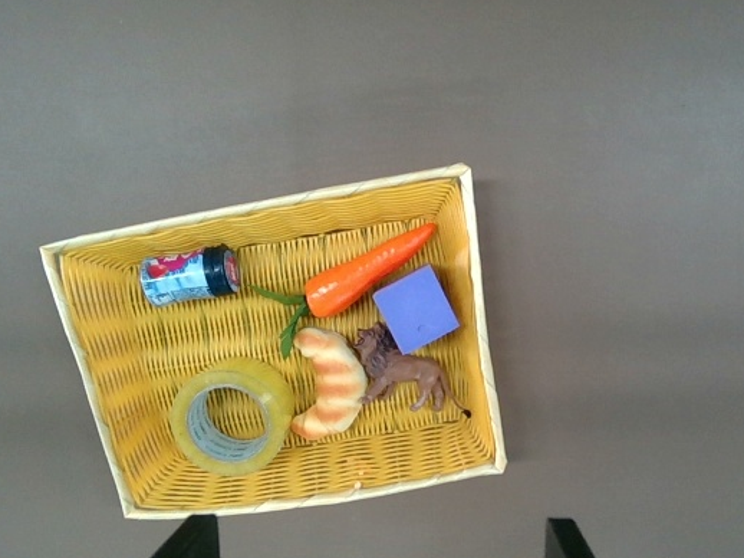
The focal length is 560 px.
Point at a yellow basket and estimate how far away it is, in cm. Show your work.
Position in the image: (138, 348)
Opposite edges: (86, 391), (484, 317)
Size in pixels = sqrt((484 - 86)^2 + (391 - 317)^2) = 405 px
Actual size ≈ 38.1 cm
Depth = focal length * actual size / size in pixels = 560 * 38.1 / 405 = 52.7 cm
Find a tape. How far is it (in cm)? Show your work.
Position in the image: (224, 455)
Opposite edges: (212, 470), (249, 360)
Size in pixels = sqrt((249 - 212)^2 + (470 - 360)^2) = 116 px
Actual size ≈ 11.5 cm
Depth = focal length * actual size / size in pixels = 560 * 11.5 / 116 = 55.5 cm
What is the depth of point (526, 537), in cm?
61.8
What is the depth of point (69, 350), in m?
0.578
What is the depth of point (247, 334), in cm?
57.0
